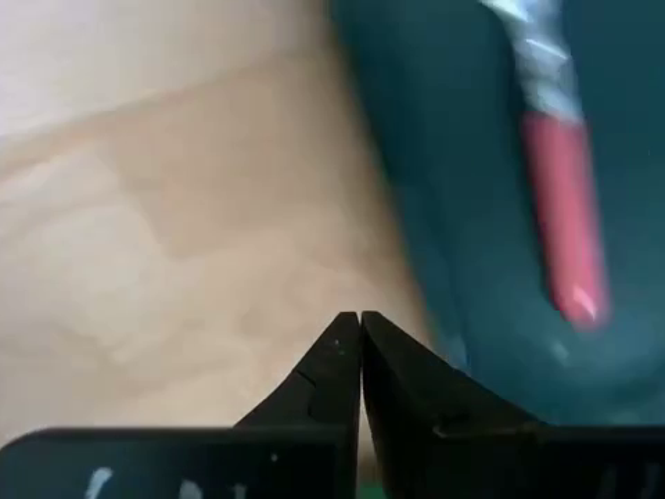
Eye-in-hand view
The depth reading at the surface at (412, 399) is 6.5 centimetres.
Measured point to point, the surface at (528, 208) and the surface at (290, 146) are 9.8 centimetres apart.
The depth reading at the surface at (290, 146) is 14.8 centimetres.
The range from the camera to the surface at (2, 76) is 12.2 centimetres.
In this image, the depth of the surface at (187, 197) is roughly 14.7 centimetres.
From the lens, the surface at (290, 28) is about 13.3 centimetres away.
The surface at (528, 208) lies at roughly 17.8 centimetres from the camera.
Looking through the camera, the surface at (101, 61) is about 12.6 centimetres away.
